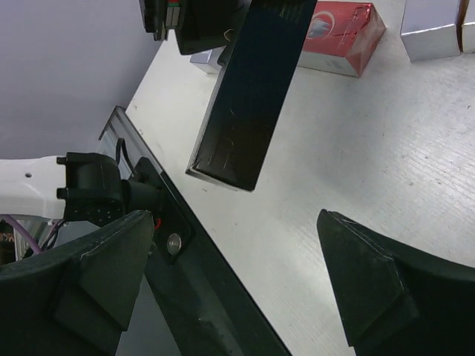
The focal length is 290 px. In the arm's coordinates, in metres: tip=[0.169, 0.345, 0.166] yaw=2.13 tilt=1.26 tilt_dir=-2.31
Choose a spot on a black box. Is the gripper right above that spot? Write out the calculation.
Black box: pixel (251, 88)
Where the gripper would land: (345, 236)
Offset right in the picture ~ 0.006 m (as if seen from straight overhead; perspective puts the point's pixel left of the landing spot)
Offset up in the picture ~ 0.077 m
Picture right, in the arm's axes = (cos(yaw), sin(yaw)) = (cos(2.13), sin(2.13)) = (-0.531, 0.848)
Picture up, in the arm's axes = (-sin(yaw), cos(yaw)) = (-0.848, -0.531)
Move = offset right * picture right + offset up * picture up = 0.006 * (-0.531, 0.848) + 0.077 * (-0.848, -0.531) = (-0.068, -0.036) m
Goal = tip + move = (0.169, 0.345) + (-0.068, -0.036) = (0.101, 0.309) m
Distance to move = sqrt((-0.068)**2 + (-0.036)**2) = 0.077 m
Lined up (within 0.02 m)? 0.077 >= 0.02, so no
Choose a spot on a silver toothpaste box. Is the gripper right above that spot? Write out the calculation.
Silver toothpaste box: pixel (431, 22)
Where the gripper would land: (345, 236)
Offset right in the picture ~ 0.099 m
Offset up in the picture ~ 0.152 m
Picture right, in the arm's axes = (cos(yaw), sin(yaw)) = (cos(2.13), sin(2.13)) = (-0.531, 0.848)
Picture up, in the arm's axes = (-sin(yaw), cos(yaw)) = (-0.848, -0.531)
Move = offset right * picture right + offset up * picture up = 0.099 * (-0.531, 0.848) + 0.152 * (-0.848, -0.531) = (-0.181, 0.003) m
Goal = tip + move = (0.169, 0.345) + (-0.181, 0.003) = (-0.012, 0.348) m
Distance to move = sqrt((-0.181)**2 + 0.003**2) = 0.181 m
Lined up (within 0.02 m)? 0.181 >= 0.02, so no
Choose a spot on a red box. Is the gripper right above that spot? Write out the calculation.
Red box: pixel (345, 33)
Where the gripper would land: (345, 236)
Offset right in the picture ~ 0.034 m
Offset up in the picture ~ 0.181 m
Picture right, in the arm's axes = (cos(yaw), sin(yaw)) = (cos(2.13), sin(2.13)) = (-0.531, 0.848)
Picture up, in the arm's axes = (-sin(yaw), cos(yaw)) = (-0.848, -0.531)
Move = offset right * picture right + offset up * picture up = 0.034 * (-0.531, 0.848) + 0.181 * (-0.848, -0.531) = (-0.172, -0.067) m
Goal = tip + move = (0.169, 0.345) + (-0.172, -0.067) = (-0.003, 0.278) m
Distance to move = sqrt((-0.172)**2 + (-0.067)**2) = 0.185 m
Lined up (within 0.02 m)? 0.185 >= 0.02, so no
